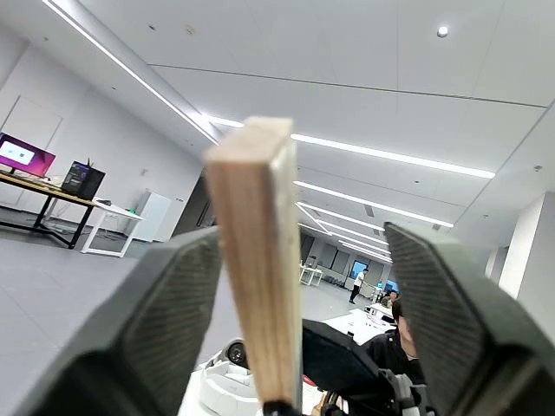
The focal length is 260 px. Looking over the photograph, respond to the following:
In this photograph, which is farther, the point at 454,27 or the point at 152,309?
the point at 454,27

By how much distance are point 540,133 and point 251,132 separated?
2.839 m

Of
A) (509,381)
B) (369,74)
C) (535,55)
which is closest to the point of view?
(509,381)

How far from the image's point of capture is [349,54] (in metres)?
2.025

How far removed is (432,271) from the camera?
0.067 metres

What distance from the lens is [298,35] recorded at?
203.5 cm

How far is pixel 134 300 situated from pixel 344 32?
2.313 m

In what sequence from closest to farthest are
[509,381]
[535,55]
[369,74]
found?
[509,381] < [535,55] < [369,74]

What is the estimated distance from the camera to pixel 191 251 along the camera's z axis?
0.071m

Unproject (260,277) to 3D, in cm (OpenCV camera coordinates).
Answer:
(-0.8, 1.5, 7.1)

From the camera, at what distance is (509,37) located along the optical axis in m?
1.489

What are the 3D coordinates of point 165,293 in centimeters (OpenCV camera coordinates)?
(-2.9, 1.7, 6.1)

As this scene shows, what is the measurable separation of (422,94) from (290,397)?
2.526m

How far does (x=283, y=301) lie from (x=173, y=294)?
3.0 cm

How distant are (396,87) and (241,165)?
2.511 metres

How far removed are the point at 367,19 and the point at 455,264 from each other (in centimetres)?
219.5

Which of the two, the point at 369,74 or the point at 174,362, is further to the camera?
the point at 369,74

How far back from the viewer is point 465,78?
184.7 centimetres

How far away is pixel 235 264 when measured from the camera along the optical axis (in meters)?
0.068

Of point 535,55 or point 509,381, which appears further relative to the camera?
point 535,55

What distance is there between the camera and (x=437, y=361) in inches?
2.61

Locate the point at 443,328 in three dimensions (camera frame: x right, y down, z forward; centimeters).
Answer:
(3.7, 2.6, 6.4)

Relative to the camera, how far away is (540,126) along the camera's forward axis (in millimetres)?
1964
